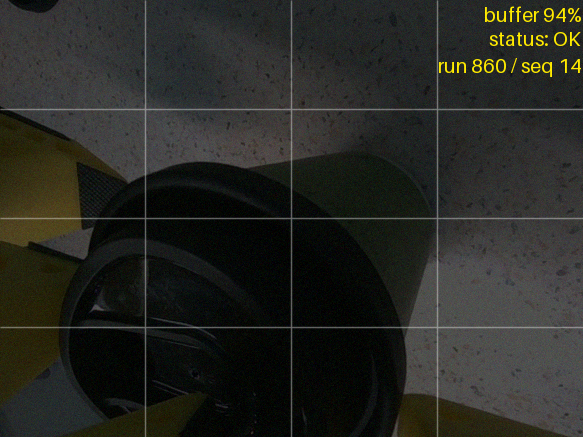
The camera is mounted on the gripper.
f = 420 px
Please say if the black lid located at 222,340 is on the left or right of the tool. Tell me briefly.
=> My answer: left.
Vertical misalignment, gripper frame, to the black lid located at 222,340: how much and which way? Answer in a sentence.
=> It's 22 millimeters up.
